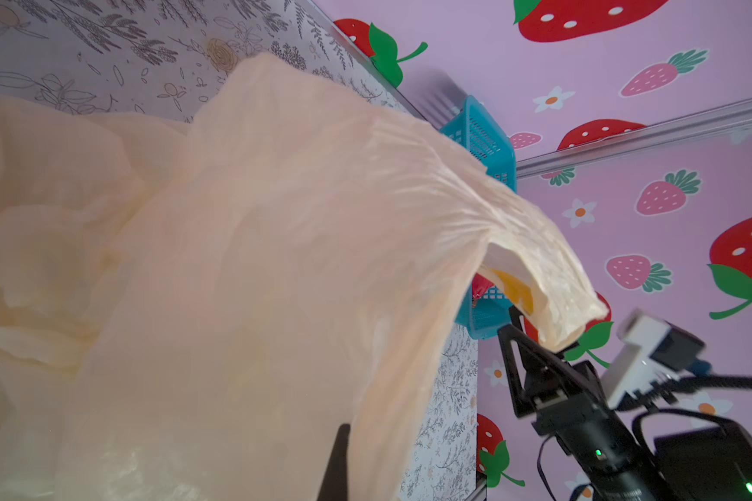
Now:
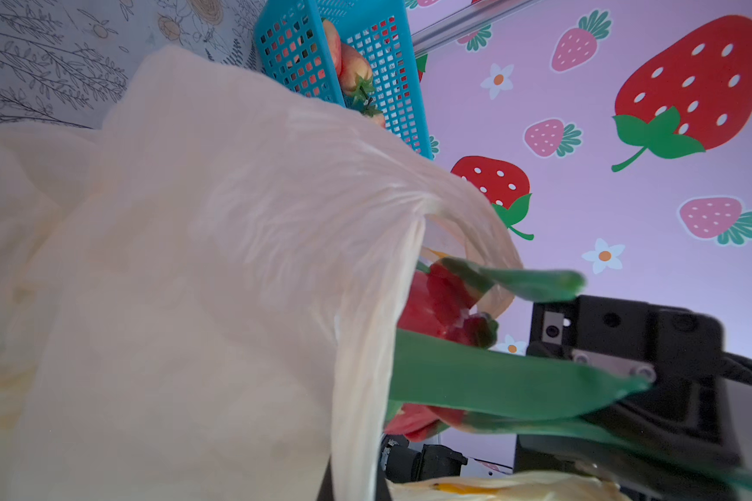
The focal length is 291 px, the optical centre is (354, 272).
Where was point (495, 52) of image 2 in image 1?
[578, 189]
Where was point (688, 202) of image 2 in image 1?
out of view
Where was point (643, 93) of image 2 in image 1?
[742, 248]
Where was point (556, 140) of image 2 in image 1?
[642, 275]
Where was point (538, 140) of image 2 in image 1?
[621, 272]
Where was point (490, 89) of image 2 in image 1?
[571, 219]
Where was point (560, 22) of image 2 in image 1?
[645, 174]
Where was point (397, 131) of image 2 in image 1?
hidden
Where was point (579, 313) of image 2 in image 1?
moved
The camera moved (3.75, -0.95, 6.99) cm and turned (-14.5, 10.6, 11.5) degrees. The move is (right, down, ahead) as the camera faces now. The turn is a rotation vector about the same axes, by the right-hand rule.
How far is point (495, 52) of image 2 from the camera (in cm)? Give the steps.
Same point in image 1: (578, 189)
Lens distortion: small, but non-square pixels can throw off triangulation
Depth ≈ 60.2 cm
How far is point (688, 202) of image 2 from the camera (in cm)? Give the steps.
Same point in image 1: out of view, so can't triangulate
Depth ≈ 49.1 cm
